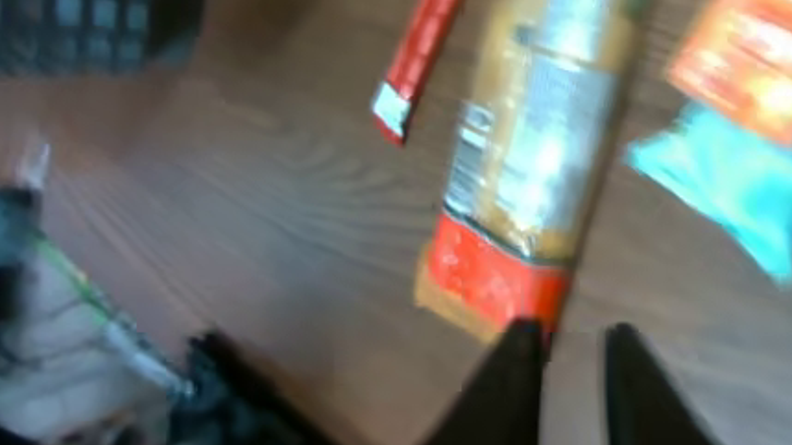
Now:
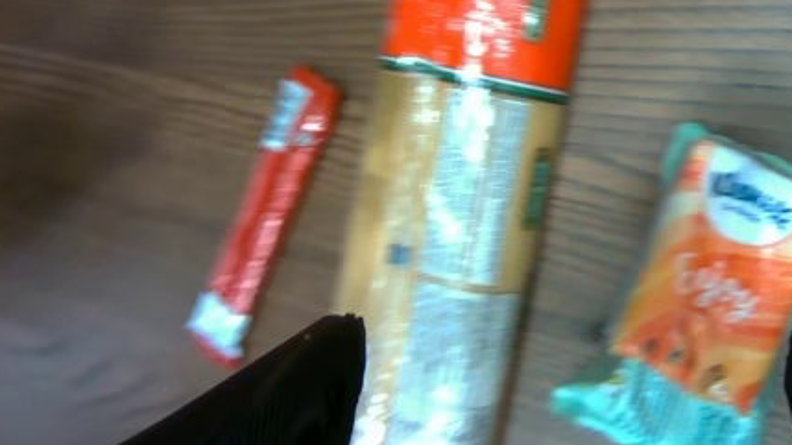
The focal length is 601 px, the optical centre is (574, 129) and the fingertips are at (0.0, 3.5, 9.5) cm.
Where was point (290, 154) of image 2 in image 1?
out of view
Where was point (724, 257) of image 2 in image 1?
[778, 9]
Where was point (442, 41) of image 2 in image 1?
out of view
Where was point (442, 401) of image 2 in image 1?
[545, 157]
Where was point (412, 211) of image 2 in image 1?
out of view
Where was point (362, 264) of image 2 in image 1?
[495, 44]
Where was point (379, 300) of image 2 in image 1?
[505, 73]
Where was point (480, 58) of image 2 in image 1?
out of view
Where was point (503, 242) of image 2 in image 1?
[606, 25]
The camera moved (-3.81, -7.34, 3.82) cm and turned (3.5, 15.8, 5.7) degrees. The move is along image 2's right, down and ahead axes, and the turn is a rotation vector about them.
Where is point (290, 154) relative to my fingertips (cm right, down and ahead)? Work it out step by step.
In image 1: out of view, so can't triangulate
Depth: about 28.4 cm
Right of the camera = (x - centre x) * depth / focal length = (290 - 574) * 28.4 / 601 = -13.4 cm
Down from the camera = (y - centre y) * depth / focal length = (154 - 129) * 28.4 / 601 = 1.2 cm
Offset = (right, down, depth) - fingertips = (-13.4, 1.2, 28.4) - (0.0, 3.5, 9.5) = (-13.4, -2.3, 18.9) cm
Would the fingertips close on that exact spot? no
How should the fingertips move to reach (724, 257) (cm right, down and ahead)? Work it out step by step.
In image 1: (778, 9)
Lens distortion: small
Corrected for the turn = (778, 9) rotated by (-3.5, -15.8, -5.7) degrees = (594, 41)
Parallax in y = 41 - 257 = -216 px
Pixels from centre = 41 - 129 = -88 px
Depth = (focal length * move down - pixels from centre * move ahead) / parallax = (601 * (-7.34) - (-88) * 3.82) / (-216) = (-4411.34 - (-336.16)) / (-216) = -4075.18 / (-216) = 18.9 cm
Right of the camera = (x - centre x) * depth / focal length = (724 - 574) * 18.9 / 601 = 4.7 cm
Down from the camera = (y - centre y) * depth / focal length = (257 - 129) * 18.9 / 601 = 4.0 cm
Offset = (right, down, depth) - fingertips = (4.7, 4.0, 18.9) - (0.0, 3.5, 9.5) = (4.7, 0.5, 9.4) cm
Would the fingertips close on that exact spot? no
